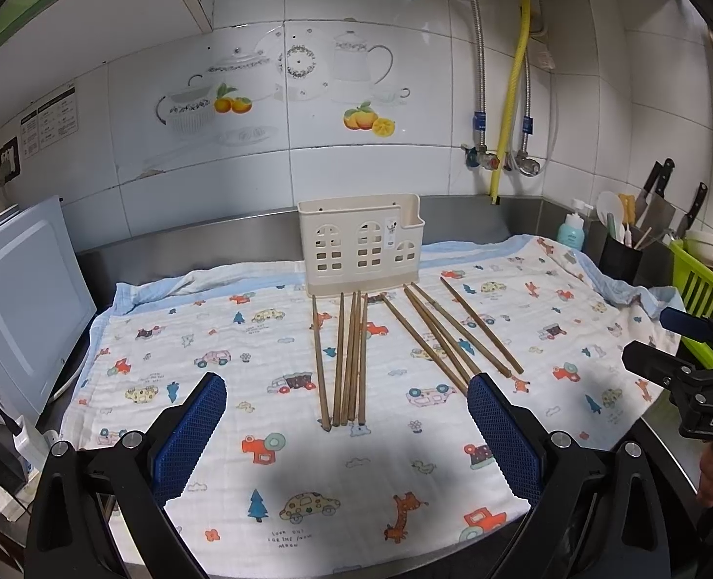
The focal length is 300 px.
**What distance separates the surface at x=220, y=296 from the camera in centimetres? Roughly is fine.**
48

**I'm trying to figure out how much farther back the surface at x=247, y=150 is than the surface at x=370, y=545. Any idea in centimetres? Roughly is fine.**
28

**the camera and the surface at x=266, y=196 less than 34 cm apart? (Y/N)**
N

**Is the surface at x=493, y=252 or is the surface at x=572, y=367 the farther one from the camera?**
surface at x=493, y=252

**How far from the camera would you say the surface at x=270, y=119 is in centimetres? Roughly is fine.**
44

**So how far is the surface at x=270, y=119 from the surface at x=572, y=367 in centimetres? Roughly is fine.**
60

